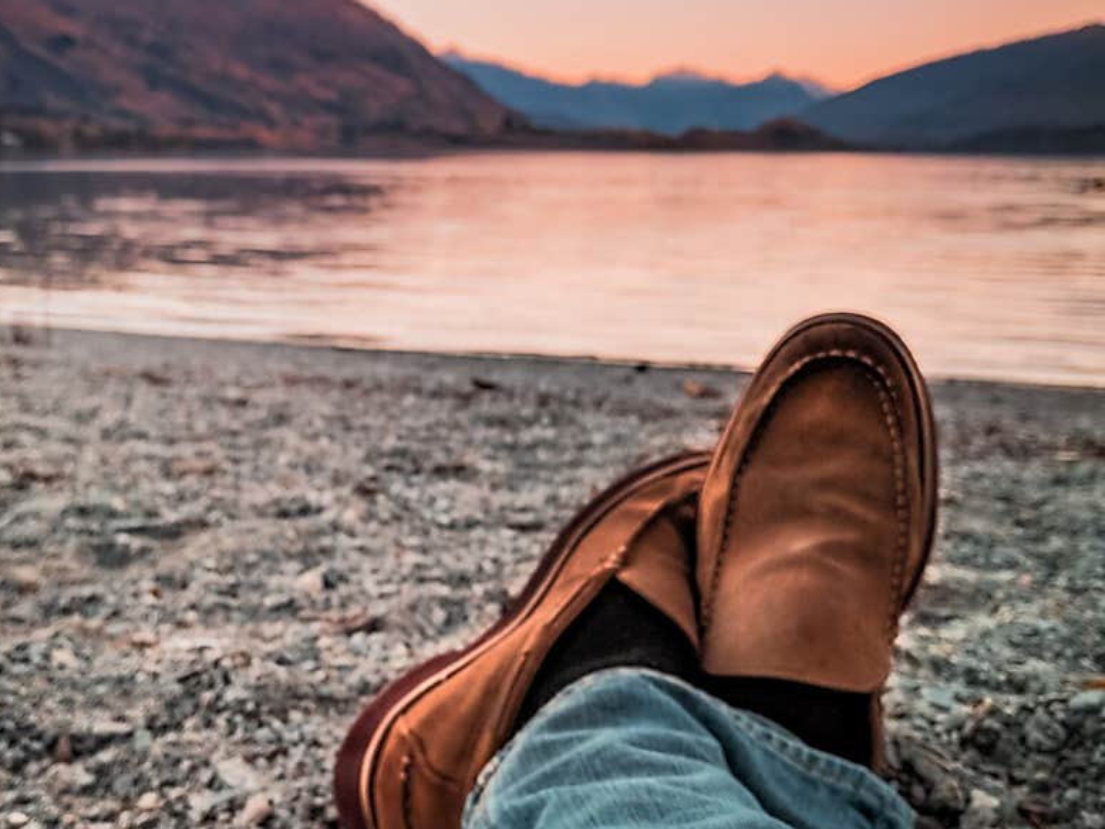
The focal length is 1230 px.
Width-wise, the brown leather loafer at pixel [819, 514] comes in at 4.5 in.
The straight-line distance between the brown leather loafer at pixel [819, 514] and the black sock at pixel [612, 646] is 5.9 in.
